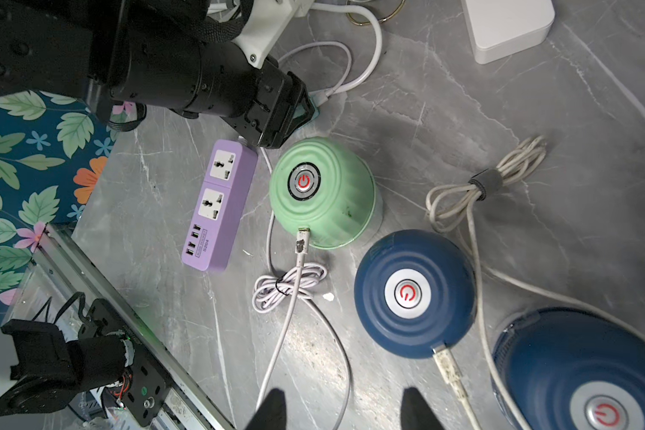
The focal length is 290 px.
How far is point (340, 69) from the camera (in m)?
0.36
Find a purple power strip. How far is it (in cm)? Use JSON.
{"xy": [219, 212], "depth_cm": 36.6}
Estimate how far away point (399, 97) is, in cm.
32.9
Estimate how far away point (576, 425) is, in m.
0.15
